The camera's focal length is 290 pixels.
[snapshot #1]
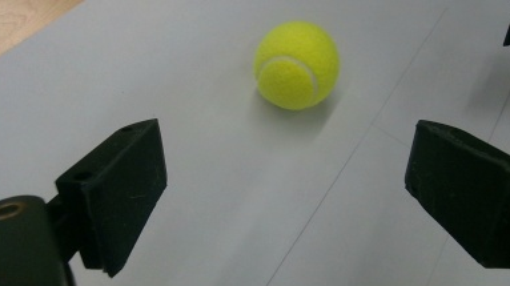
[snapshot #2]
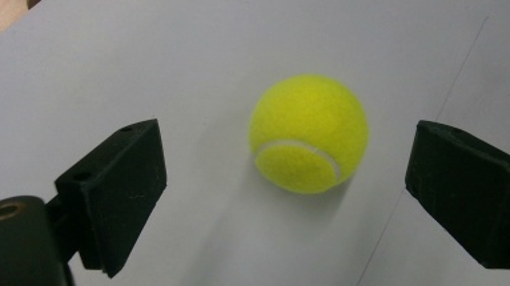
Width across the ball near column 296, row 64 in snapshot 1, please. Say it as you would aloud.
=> Six centimetres.
